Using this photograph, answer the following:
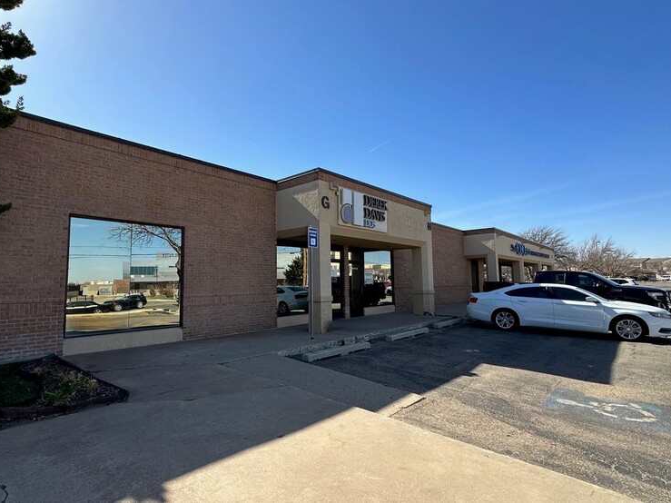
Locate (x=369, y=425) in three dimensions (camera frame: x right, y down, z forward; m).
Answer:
(0.36, 1.97, 4.37)

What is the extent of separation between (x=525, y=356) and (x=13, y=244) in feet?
35.8

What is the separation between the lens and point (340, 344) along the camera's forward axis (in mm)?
9355

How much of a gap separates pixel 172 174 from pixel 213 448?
771cm

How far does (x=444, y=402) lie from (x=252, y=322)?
277 inches

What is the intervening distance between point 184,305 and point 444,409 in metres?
6.89

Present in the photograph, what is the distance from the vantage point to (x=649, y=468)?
3744 mm

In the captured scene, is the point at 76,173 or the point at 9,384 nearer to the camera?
the point at 9,384

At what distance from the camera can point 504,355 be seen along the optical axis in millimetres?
8887

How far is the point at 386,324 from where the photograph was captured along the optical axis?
41.7ft

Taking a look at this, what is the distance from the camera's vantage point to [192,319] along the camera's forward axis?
31.7 ft

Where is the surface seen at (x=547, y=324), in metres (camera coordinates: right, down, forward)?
(6.21, 2.16, 11.84)

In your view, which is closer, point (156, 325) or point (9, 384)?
point (9, 384)

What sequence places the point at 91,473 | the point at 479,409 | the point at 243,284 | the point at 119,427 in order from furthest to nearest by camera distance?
1. the point at 243,284
2. the point at 479,409
3. the point at 119,427
4. the point at 91,473

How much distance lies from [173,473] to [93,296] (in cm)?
645

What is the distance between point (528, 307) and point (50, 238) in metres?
12.9

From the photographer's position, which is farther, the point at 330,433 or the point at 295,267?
the point at 295,267

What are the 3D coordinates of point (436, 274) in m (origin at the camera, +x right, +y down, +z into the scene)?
(5.40, 1.27, 21.36)

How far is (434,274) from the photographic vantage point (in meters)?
21.3

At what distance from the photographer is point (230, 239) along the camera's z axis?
423 inches

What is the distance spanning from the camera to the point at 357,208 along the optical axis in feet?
40.9

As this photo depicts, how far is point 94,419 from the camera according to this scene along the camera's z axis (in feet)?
14.0

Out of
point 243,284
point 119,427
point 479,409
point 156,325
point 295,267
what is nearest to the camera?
point 119,427
